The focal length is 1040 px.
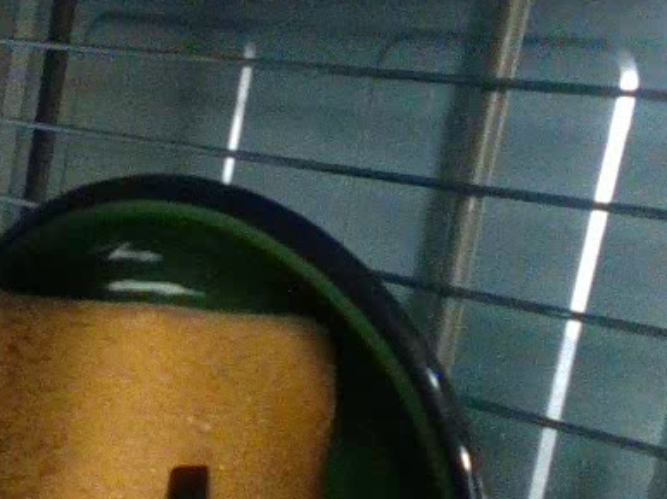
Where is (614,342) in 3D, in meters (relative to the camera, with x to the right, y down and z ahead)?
(0.067, 0.023, 0.258)

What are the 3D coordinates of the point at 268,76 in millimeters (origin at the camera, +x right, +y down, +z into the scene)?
(-19, -52, 316)

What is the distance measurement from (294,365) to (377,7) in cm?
12.0

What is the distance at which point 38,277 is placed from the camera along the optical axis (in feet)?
0.788

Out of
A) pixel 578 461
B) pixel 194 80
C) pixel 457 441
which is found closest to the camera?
pixel 457 441

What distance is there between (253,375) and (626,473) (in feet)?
0.312

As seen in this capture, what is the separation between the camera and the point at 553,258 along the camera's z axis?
0.877 feet

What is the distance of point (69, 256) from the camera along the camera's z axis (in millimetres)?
236

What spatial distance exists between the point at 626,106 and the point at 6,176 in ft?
0.676

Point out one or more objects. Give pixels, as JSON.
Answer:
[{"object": "dark green plate", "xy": [398, 413]}, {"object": "wire rack", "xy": [609, 328]}]

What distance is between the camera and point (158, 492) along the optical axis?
0.726ft

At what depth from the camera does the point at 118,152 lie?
1.126 feet

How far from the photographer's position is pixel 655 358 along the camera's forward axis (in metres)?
0.252

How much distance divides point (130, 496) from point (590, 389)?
4.50 inches

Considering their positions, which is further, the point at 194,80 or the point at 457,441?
the point at 194,80

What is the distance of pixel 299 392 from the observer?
0.225 meters

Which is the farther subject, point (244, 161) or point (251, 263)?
point (244, 161)

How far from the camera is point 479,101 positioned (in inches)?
11.02
